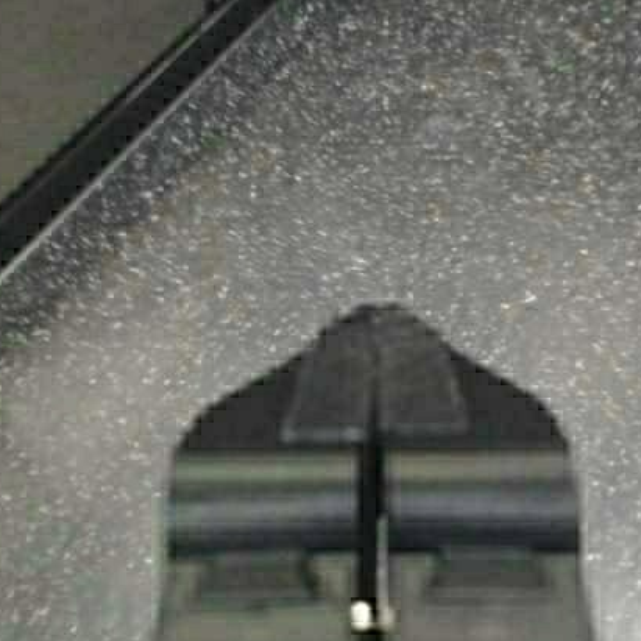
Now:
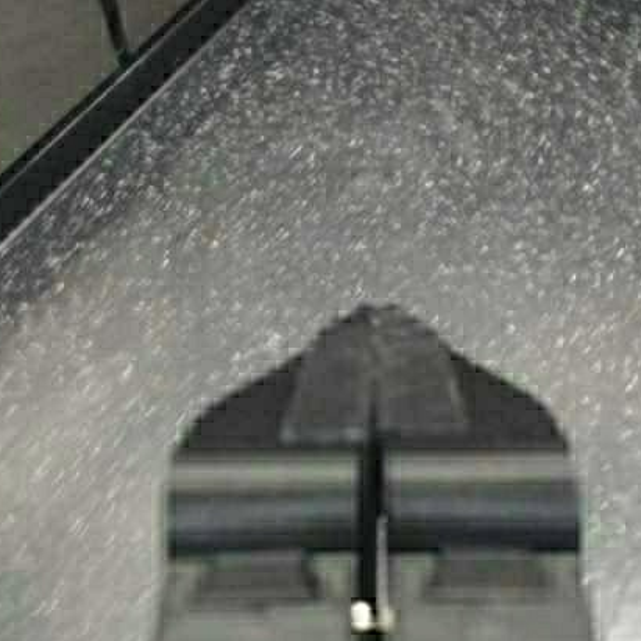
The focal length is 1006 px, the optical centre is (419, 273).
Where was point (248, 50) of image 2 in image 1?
[321, 5]
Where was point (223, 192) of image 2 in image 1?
[303, 132]
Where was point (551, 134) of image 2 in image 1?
[613, 79]
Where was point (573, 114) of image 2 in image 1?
[634, 60]
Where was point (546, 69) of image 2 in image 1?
[606, 20]
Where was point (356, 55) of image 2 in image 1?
[423, 8]
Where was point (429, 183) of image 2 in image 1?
[499, 123]
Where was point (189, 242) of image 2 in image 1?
[274, 178]
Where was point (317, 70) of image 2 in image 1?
[387, 22]
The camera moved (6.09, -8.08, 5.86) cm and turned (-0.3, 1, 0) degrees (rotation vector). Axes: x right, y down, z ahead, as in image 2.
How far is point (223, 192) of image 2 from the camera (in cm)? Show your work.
In image 1: (303, 132)
Lens distortion: small
With the camera's turn undone = (303, 132) rotated by (0.3, -1, 0) degrees = (285, 126)
Parallax in y = 126 - 192 = -66 px
Pixels from centre = 126 - 273 = -147 px
Depth = (focal length · move down - pixels from centre · move ahead) / parallax = (1006 · (-8.08) - (-147) · 5.86) / (-66) = (-8128.48 - (-861.42)) / (-66) = -7267.06 / (-66) = 110.1 cm
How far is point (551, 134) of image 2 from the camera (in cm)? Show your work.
In image 1: (613, 79)
Lens distortion: small
With the camera's turn undone = (613, 79) rotated by (0.3, -1, 0) degrees = (595, 74)
Parallax in y = 74 - 134 = -60 px
Pixels from centre = 74 - 273 = -199 px
Depth = (focal length · move down - pixels from centre · move ahead) / parallax = (1006 · (-8.08) - (-199) · 5.86) / (-60) = (-8128.48 - (-1166.14)) / (-60) = -6962.34 / (-60) = 116.0 cm
